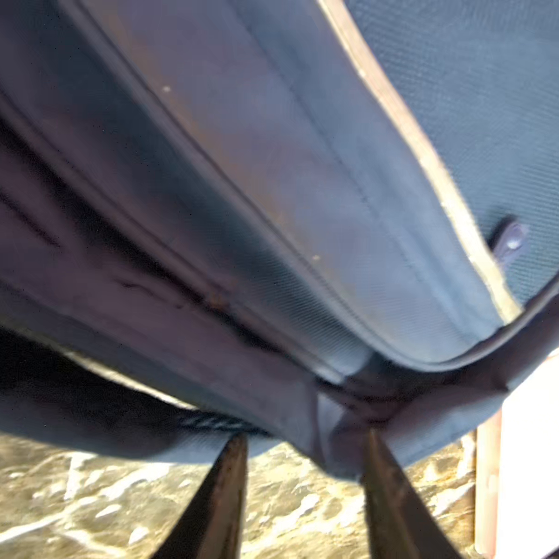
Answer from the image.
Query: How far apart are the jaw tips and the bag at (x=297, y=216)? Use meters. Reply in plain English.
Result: 0.07 meters in a straight line.
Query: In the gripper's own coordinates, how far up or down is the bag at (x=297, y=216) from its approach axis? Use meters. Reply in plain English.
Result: The gripper should go 0.06 meters up.
